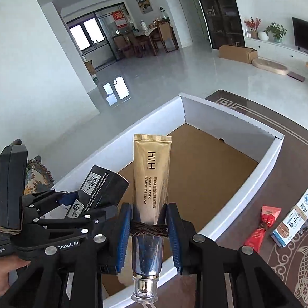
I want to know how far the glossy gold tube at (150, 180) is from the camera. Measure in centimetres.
11.0cm.
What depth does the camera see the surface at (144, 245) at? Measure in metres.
0.103m.
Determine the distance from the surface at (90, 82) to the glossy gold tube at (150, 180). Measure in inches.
140.2in.
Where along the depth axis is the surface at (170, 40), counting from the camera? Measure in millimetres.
3581mm.
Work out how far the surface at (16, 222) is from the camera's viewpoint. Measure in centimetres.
9.3cm.
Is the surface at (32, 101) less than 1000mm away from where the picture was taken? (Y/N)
N.
